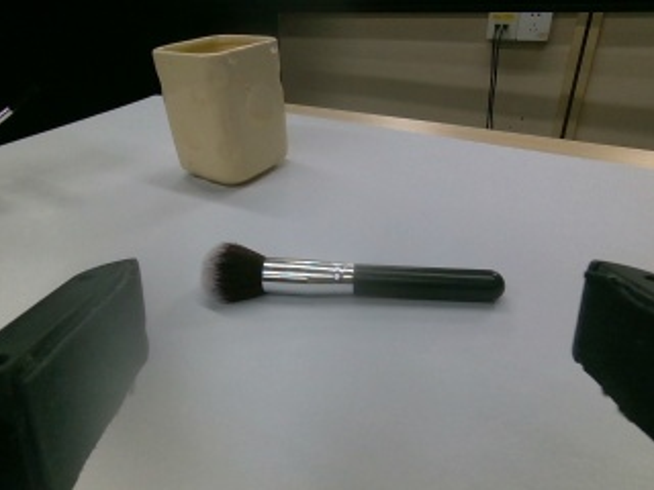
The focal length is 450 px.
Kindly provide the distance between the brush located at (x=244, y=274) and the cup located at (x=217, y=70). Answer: approx. 168mm
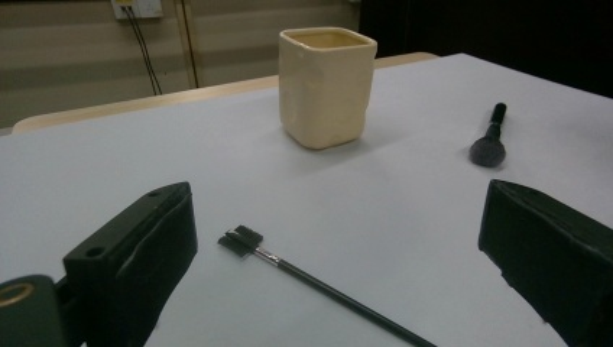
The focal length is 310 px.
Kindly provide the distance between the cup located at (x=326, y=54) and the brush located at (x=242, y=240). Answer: approx. 174mm
